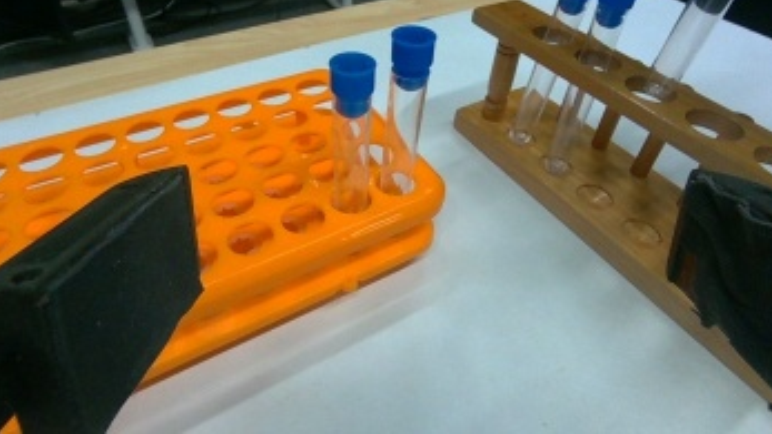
- Width across the blue-capped tube at (352, 65), please.
- 1.4 cm
- What's nearer the camera in this picture, the wooden rack at (610, 199) or the orange plastic rack at (290, 252)?
- The orange plastic rack
- What distance separates the blue-capped tube at (352, 65) from the camera?
- 17.0 cm
